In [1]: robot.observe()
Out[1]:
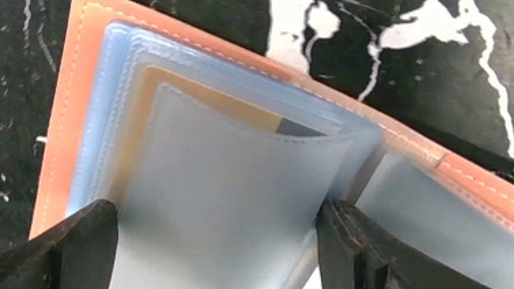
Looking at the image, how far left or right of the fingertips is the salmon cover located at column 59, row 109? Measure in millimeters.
left: 47

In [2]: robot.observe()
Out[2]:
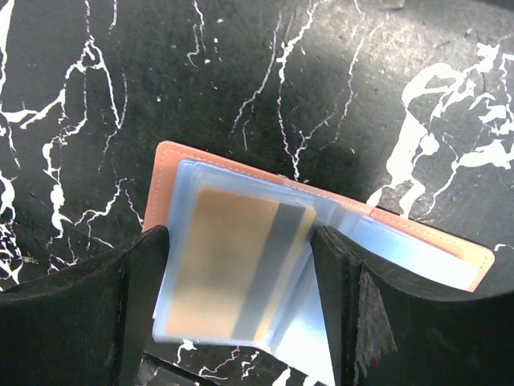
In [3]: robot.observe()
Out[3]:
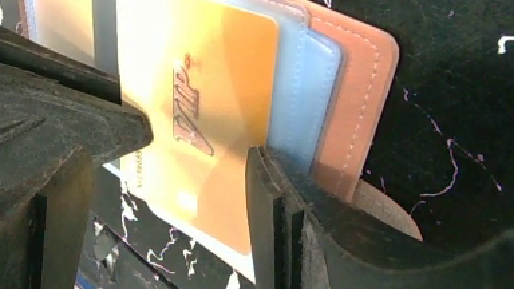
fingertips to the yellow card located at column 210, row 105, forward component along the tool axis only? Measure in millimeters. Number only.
14

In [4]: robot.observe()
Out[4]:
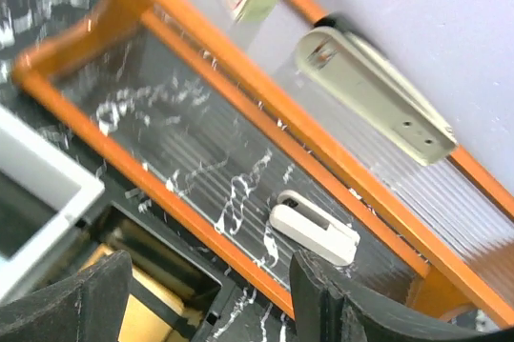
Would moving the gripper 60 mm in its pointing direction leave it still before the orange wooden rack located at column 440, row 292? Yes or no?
yes

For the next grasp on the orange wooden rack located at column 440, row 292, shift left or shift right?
right

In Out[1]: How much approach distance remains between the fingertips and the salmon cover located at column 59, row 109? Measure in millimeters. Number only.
30

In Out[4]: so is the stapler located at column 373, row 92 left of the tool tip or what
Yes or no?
no

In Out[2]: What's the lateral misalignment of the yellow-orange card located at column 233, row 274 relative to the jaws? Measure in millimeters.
left: 4

